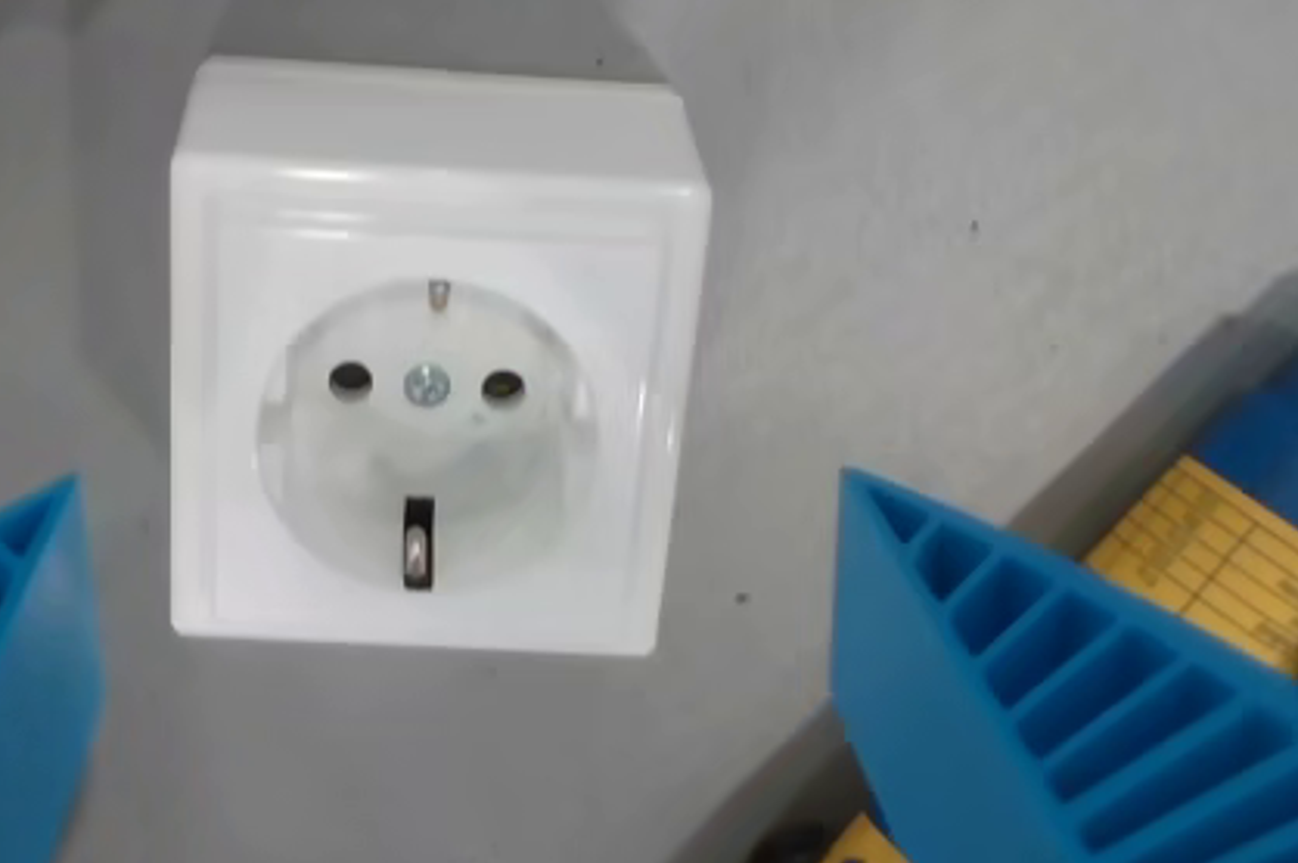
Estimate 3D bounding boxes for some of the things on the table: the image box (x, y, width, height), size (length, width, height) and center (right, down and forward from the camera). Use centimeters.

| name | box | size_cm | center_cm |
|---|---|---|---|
| white power socket | [171, 59, 540, 596] | [6.0, 5.9, 5.0] | [-2.8, -1.2, 23.7] |

